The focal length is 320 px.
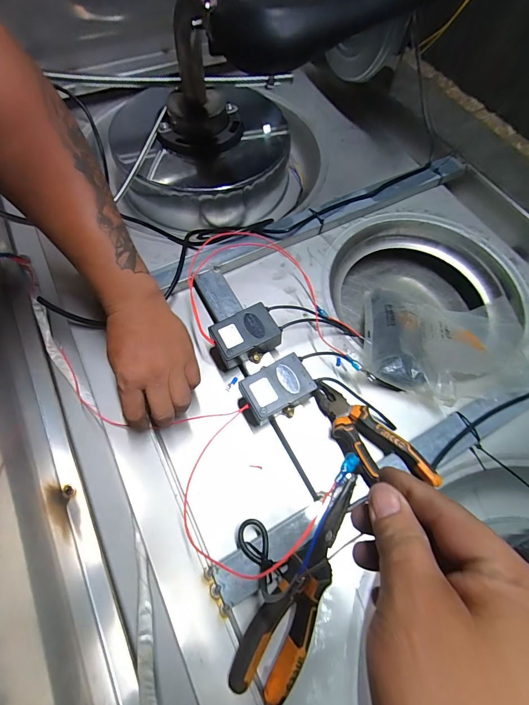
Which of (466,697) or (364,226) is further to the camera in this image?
(364,226)

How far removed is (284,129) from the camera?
65.9cm

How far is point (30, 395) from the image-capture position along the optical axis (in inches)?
15.03

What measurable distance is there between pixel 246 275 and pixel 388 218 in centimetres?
28.0

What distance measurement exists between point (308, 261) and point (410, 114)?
0.56m

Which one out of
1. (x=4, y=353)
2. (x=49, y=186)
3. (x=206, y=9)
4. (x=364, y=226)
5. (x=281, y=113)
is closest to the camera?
(x=49, y=186)

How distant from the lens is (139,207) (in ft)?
1.97

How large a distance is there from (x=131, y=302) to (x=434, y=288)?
551 millimetres

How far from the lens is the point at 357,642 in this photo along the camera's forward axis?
1.065 feet

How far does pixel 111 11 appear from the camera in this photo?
2.194 feet

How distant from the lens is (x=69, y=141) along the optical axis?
0.28 m

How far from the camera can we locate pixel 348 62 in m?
0.62

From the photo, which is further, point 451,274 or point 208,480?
point 451,274

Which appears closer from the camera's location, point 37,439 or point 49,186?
point 49,186

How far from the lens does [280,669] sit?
0.30m

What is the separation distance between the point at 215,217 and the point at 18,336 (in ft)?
1.18

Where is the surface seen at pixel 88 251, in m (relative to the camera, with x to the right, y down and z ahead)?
(-0.164, -0.094, 0.303)

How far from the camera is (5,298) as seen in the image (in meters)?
0.43

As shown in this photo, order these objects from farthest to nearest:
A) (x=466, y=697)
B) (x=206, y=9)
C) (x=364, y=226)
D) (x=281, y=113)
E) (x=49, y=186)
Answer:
(x=281, y=113) → (x=364, y=226) → (x=206, y=9) → (x=49, y=186) → (x=466, y=697)

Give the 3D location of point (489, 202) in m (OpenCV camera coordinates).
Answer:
(0.431, -0.287, 0.621)

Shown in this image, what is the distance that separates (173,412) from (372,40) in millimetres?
692

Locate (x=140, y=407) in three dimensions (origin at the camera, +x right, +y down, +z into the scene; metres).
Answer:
(-0.125, 0.055, 0.328)

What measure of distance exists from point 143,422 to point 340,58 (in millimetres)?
729
